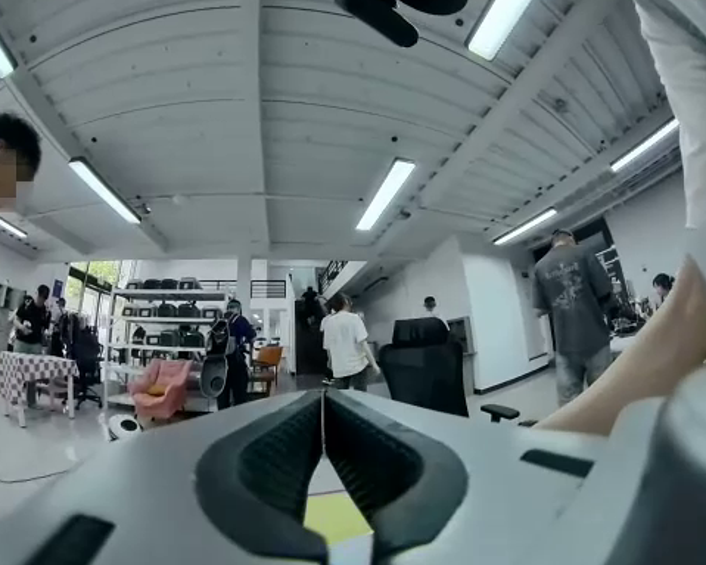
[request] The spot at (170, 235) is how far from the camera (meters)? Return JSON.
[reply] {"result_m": 2.907}
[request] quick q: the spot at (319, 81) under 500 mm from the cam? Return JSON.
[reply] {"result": false}
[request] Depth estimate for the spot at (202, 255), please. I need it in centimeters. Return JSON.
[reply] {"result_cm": 330.4}
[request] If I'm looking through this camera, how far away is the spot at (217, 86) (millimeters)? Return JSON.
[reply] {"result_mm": 1154}
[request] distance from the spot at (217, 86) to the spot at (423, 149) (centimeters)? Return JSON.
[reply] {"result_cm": 197.7}
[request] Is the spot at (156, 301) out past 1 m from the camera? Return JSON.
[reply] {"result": true}
